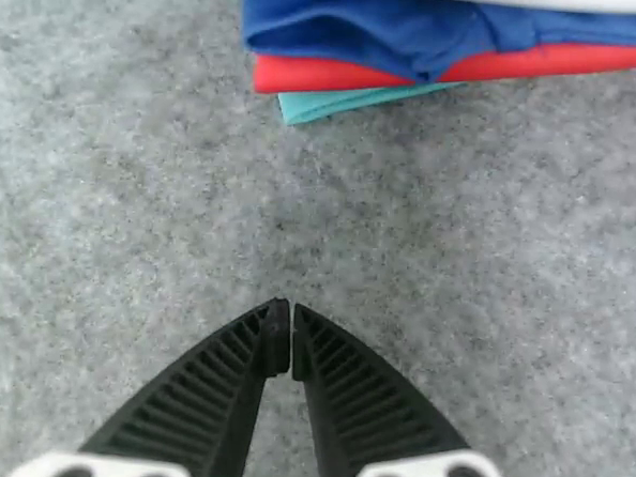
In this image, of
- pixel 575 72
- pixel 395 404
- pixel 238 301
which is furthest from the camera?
pixel 238 301

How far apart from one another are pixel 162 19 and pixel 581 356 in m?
0.16

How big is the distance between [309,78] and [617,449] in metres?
0.13

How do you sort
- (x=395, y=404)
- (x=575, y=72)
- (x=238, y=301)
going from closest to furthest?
1. (x=395, y=404)
2. (x=575, y=72)
3. (x=238, y=301)

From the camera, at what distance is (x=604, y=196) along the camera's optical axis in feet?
0.44

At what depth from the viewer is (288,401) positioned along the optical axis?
0.14 meters

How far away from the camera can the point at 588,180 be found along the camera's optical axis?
5.30 inches

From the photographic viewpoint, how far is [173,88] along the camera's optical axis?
14.8cm

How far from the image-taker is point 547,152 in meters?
0.14

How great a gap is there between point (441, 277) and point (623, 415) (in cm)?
5.9

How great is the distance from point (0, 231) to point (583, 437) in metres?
0.18

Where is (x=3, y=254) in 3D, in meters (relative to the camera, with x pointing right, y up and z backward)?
(-0.095, -0.005, -0.148)

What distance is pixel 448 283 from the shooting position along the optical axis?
0.14 m

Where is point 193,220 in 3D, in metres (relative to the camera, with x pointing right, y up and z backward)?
(-0.037, 0.005, -0.144)

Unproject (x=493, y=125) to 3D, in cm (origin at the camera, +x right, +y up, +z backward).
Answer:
(5.0, 3.2, -13.8)

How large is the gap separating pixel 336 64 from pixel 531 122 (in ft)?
0.20

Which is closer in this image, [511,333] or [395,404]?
[395,404]

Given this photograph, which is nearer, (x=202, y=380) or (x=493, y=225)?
(x=202, y=380)

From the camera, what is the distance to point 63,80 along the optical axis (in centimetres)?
15.2

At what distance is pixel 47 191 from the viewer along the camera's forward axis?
149 millimetres

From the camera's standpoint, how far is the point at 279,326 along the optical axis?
122mm

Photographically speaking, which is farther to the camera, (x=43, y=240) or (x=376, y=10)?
(x=43, y=240)

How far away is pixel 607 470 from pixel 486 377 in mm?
39
